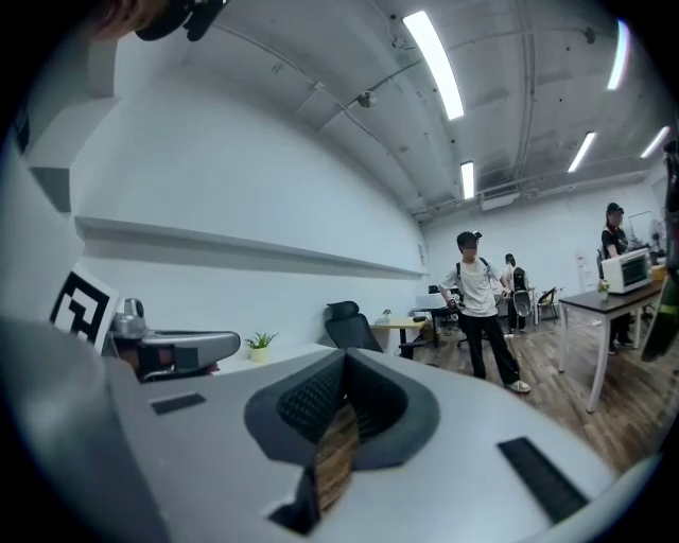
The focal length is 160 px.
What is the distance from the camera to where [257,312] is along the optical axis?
979 mm

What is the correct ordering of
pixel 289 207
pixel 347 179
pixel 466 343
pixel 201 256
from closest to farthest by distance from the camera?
pixel 201 256 → pixel 289 207 → pixel 347 179 → pixel 466 343

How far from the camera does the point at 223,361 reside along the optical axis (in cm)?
75.0

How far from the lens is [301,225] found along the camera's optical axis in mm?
1215

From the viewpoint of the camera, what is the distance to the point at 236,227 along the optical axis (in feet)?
2.701

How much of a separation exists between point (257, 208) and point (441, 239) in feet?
15.647

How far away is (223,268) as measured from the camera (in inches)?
34.09

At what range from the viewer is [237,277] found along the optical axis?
92.4cm

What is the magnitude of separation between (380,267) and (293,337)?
62.71 inches

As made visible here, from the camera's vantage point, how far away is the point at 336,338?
46.22 inches

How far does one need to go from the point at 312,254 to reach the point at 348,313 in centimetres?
62.5

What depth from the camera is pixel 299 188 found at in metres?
1.277

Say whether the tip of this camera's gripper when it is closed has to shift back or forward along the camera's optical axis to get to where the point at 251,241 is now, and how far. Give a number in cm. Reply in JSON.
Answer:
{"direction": "forward", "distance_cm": 80.4}

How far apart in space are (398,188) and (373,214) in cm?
137.7

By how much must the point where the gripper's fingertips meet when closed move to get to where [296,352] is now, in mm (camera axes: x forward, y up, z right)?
(867, -502, -304)

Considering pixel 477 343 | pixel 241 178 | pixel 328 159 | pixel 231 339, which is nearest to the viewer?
pixel 231 339

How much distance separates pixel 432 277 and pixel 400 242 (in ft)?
7.371

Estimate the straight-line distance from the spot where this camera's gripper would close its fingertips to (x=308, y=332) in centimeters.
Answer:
125.7

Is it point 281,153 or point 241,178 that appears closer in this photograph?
point 241,178

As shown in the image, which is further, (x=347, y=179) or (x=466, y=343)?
(x=466, y=343)

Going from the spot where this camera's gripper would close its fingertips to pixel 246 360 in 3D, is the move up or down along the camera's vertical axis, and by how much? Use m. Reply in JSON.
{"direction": "down", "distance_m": 0.500}

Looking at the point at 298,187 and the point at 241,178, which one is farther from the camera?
the point at 298,187

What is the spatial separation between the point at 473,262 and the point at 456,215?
3.492 metres

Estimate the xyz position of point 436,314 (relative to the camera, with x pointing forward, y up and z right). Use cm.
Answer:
(277.6, -87.0, 179.7)

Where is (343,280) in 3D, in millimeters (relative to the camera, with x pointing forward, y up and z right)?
(1693, -119, -1)

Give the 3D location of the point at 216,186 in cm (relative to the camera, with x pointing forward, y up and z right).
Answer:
(75.0, 50.1, -75.9)

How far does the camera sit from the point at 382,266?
2276 millimetres
